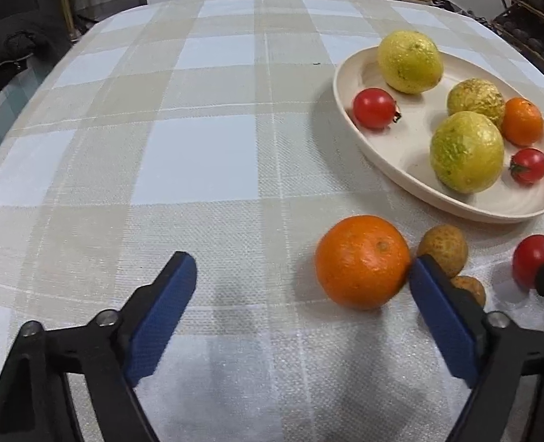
From the lens, the spot at pixel <413, 57> is about eight inches away.
In this image, the depth of the spot at pixel <160, 203> is roughly eight inches.
Relative to the camera, the spot at pixel <229, 6> sits at a depth of sixteen inches.
Straight-line distance, the spot at pixel <331, 377> to the spot at pixel <160, 203>: six inches.
The photo places the spot at pixel <436, 58> at a depth of eight inches.
The vector from the spot at pixel <436, 58> to the spot at pixel <229, 6> has a length of fourteen inches.
From the lens, the spot at pixel <109, 293> is about six inches away.
Looking at the spot at pixel <459, 182> and the spot at pixel <331, 377>, the camera sits closer to the spot at pixel <331, 377>.
